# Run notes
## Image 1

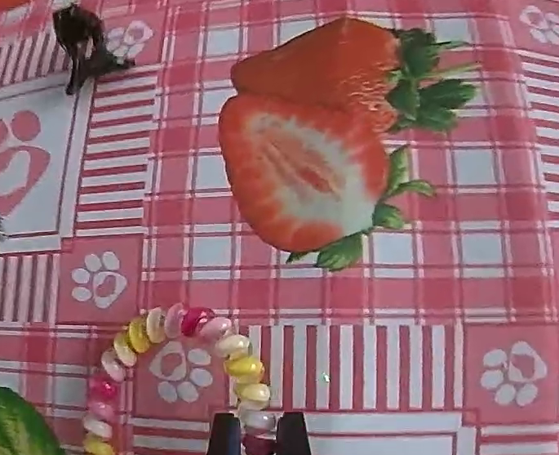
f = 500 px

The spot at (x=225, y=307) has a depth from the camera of 15 cm.
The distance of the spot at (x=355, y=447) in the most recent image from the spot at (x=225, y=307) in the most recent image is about 6 cm.
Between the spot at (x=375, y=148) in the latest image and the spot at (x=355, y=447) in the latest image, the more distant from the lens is the spot at (x=375, y=148) in the latest image.
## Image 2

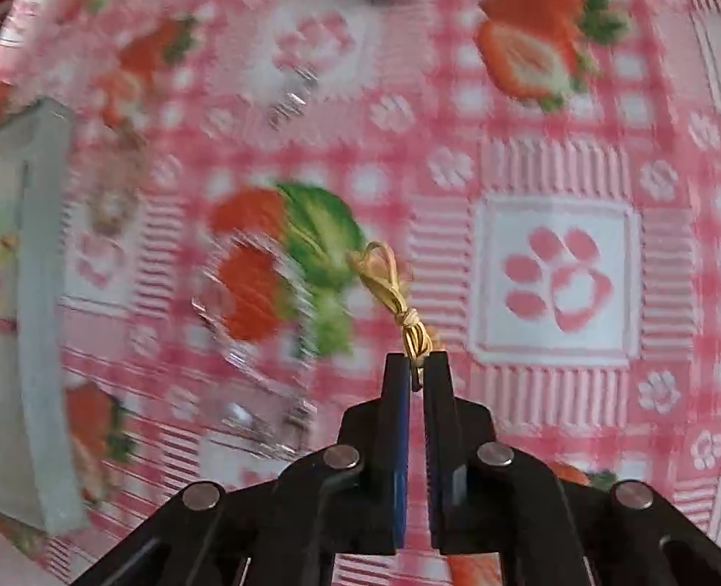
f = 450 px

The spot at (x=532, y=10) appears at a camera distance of 19 cm.
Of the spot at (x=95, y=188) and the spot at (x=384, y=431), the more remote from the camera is the spot at (x=95, y=188).
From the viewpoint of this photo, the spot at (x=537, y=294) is 18 cm away.
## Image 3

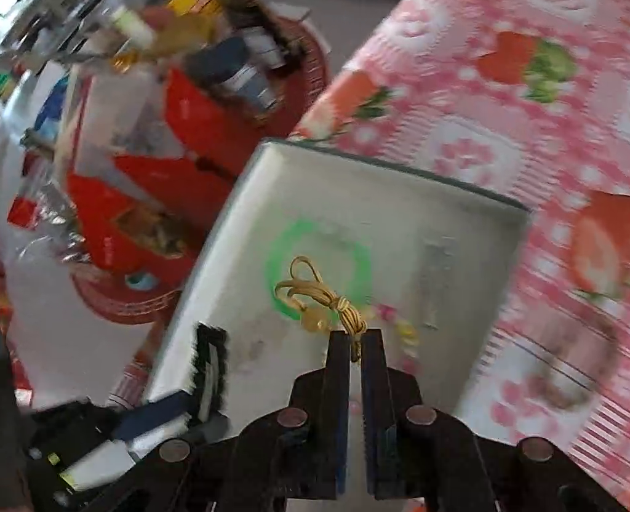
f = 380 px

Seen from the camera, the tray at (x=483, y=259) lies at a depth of 23 cm.
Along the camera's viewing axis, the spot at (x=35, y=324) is 148 cm out.
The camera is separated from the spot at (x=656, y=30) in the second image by 17 cm.
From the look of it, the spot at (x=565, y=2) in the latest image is 26 cm from the camera.
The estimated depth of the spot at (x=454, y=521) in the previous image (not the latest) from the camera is 6 cm.
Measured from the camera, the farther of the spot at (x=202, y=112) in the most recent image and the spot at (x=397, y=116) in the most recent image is the spot at (x=202, y=112) in the most recent image.
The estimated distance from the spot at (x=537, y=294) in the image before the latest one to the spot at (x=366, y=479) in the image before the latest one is 13 cm.
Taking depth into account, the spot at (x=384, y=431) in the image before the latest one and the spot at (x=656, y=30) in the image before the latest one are 24 cm apart.
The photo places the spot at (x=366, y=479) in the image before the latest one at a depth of 7 cm.
